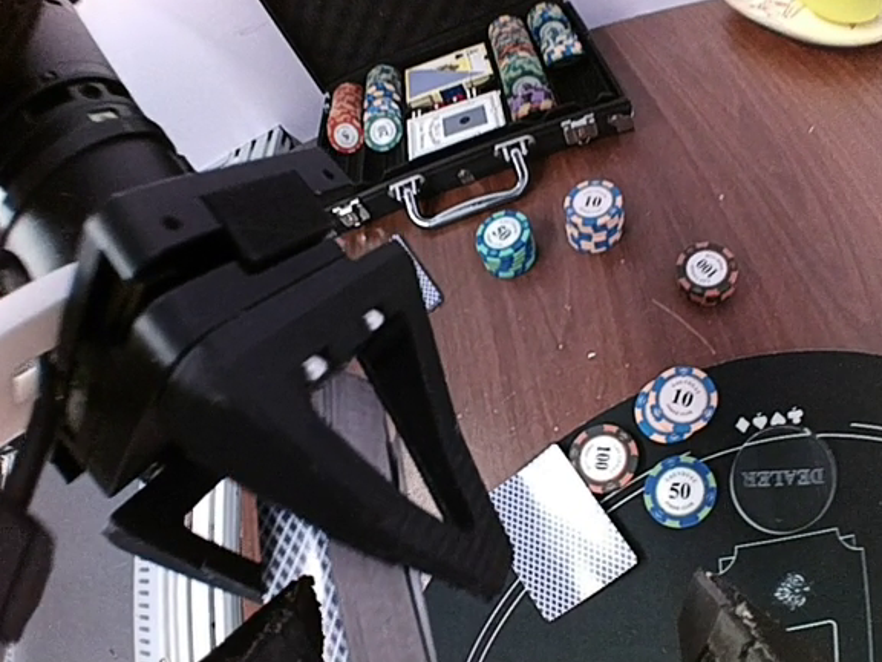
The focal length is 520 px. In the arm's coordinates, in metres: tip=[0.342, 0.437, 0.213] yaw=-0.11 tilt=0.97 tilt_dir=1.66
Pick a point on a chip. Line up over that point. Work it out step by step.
Chip: at (679, 489)
Spot straight below the gripper: (608, 606)
Offset right in the picture ~ 0.044 m
Offset up in the picture ~ 0.059 m
Picture right, in the arm's axes = (cos(yaw), sin(yaw)) = (cos(-0.11), sin(-0.11)) = (0.994, -0.110)
Picture up, in the arm's axes = (-sin(yaw), cos(yaw)) = (0.110, 0.994)
Move = offset right * picture right + offset up * picture up = 0.044 * (0.994, -0.110) + 0.059 * (0.110, 0.994) = (0.050, 0.054) m
Target = tip + move = (0.342, 0.437) + (0.050, 0.054) = (0.392, 0.491) m
Length of the move = sqrt(0.050**2 + 0.054**2) = 0.074 m
Lined up before moving (within 0.02 m)? 0.074 >= 0.02, so no
